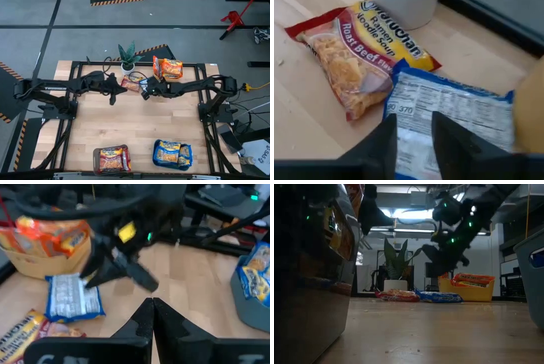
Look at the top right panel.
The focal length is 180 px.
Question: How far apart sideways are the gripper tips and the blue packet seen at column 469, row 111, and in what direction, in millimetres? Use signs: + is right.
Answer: 55

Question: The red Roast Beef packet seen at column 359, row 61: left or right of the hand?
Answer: left

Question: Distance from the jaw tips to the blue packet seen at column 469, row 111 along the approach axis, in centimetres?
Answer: 5

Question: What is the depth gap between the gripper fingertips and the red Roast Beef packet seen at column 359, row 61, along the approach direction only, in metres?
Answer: 0.09

